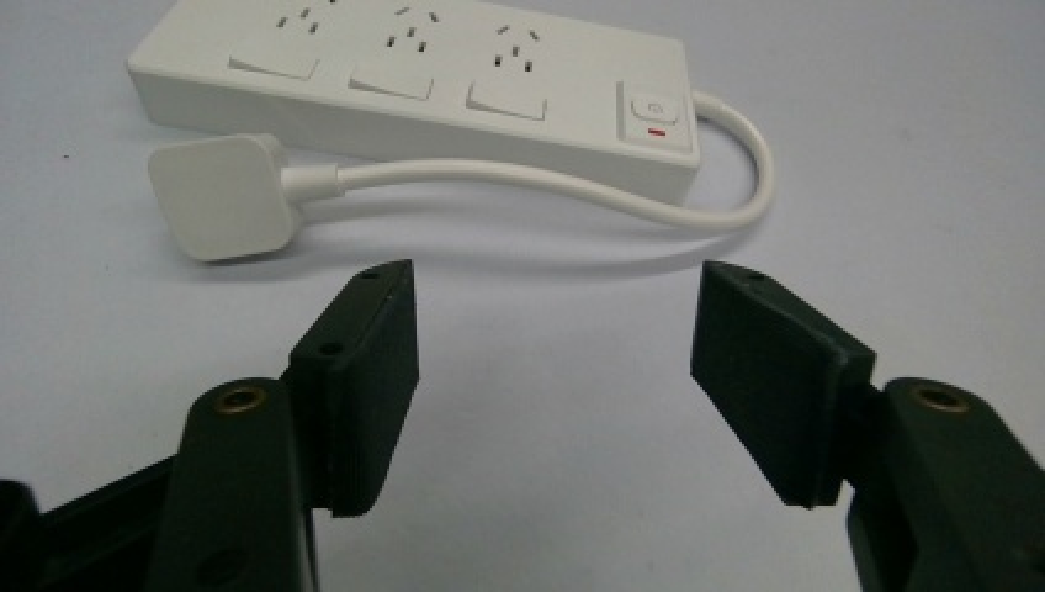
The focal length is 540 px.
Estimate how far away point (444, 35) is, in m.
0.223
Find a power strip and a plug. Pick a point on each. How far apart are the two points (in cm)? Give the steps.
Power strip: pixel (370, 80), depth: about 19.8 cm
Plug: pixel (230, 191), depth: about 16.0 cm
Offset in the image plane: about 5.8 cm
Depth offset = 19.8 - 16.0 = 3.8 cm
Total distance = sqrt(offset in the image plane^2 + depth offset^2) = sqrt(5.8^2 + 3.8^2) = 6.9 cm
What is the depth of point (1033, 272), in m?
0.229
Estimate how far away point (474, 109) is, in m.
0.200
